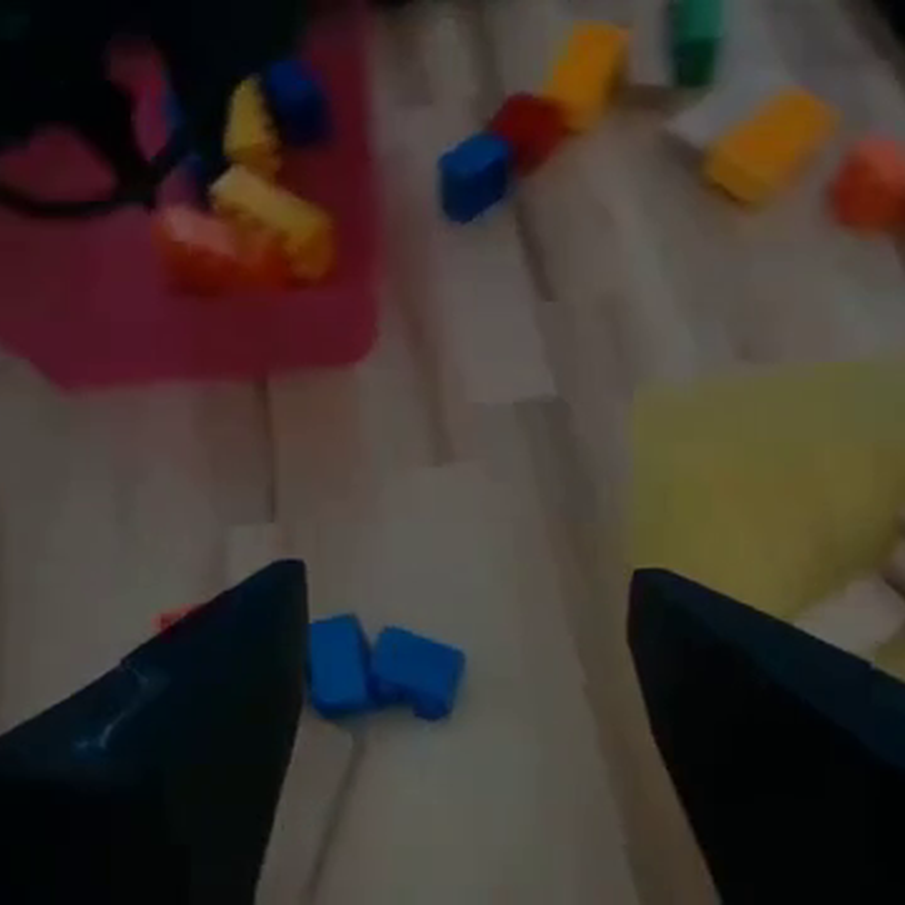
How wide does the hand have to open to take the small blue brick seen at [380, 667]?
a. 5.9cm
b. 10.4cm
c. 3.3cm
c
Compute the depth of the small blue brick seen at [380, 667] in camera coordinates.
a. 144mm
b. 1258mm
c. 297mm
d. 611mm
c
